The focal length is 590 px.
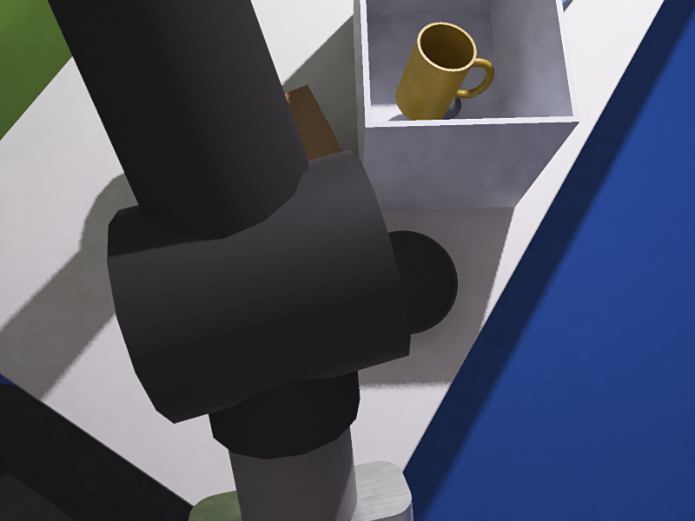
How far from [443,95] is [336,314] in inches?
20.31

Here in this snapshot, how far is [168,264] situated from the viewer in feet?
0.754

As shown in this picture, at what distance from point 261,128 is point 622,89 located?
6.175 feet

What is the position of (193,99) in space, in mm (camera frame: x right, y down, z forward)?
(-58, -60, 221)

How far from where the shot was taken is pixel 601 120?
179.6 centimetres

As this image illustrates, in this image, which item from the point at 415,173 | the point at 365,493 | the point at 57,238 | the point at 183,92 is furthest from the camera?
the point at 57,238

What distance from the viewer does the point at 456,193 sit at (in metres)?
0.710

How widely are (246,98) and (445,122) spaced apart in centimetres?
35.1

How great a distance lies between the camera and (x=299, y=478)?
28.1 cm

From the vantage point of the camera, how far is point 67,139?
0.787m

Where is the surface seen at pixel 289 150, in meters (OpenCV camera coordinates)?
(-0.024, -0.046, 0.246)

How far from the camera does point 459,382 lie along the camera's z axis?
158.1 cm

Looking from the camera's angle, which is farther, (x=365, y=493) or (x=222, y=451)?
(x=222, y=451)

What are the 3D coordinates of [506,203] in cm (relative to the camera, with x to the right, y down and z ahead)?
(20.2, -7.2, 74.8)

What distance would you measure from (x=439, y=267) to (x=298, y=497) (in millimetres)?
471

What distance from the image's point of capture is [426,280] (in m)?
0.730

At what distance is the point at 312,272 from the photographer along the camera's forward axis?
23.0 cm

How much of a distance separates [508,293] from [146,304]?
1.520m

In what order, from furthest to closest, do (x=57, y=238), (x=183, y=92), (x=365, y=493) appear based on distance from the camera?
(x=57, y=238) > (x=365, y=493) > (x=183, y=92)

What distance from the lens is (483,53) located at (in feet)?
2.690

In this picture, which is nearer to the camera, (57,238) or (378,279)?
(378,279)

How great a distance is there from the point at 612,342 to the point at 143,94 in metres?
1.629
